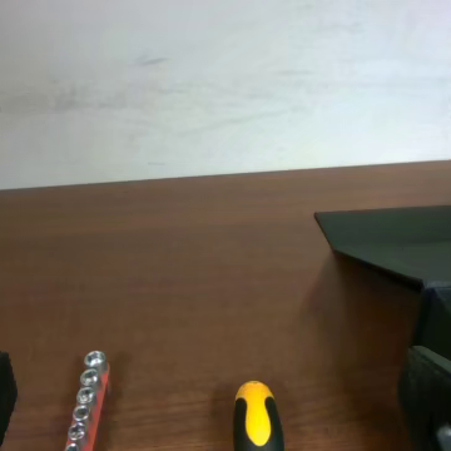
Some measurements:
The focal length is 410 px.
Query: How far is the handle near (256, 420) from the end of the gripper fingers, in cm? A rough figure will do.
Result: 16 centimetres
